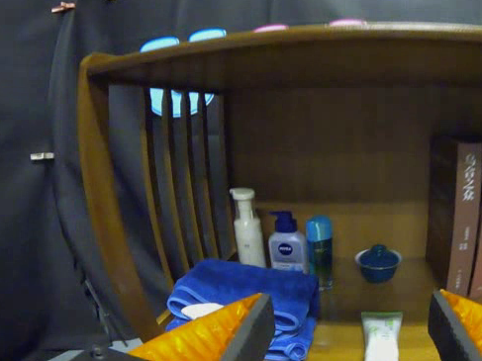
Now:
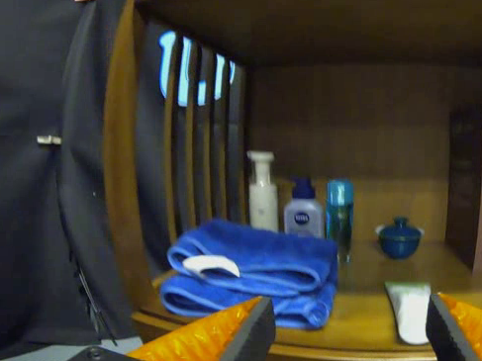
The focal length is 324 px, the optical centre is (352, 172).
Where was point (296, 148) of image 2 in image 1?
[278, 173]
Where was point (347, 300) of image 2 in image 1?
[327, 330]
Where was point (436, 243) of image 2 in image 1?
[417, 260]
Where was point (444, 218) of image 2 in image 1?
[424, 237]
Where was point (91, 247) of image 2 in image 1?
[93, 255]
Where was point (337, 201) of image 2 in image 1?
[317, 237]
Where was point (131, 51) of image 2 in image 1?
[94, 119]
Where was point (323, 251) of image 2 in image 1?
[302, 291]
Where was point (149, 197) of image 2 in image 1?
[145, 206]
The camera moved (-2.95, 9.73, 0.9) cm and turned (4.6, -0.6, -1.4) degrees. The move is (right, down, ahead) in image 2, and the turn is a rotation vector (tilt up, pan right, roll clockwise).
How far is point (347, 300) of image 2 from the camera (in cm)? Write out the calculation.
Same point in image 1: (327, 330)
Lens distortion: too large to triangulate
Depth by eye ≈ 34.0 cm
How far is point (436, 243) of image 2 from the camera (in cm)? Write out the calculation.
Same point in image 1: (417, 260)
Lens distortion: too large to triangulate
Depth by eye ≈ 54.7 cm
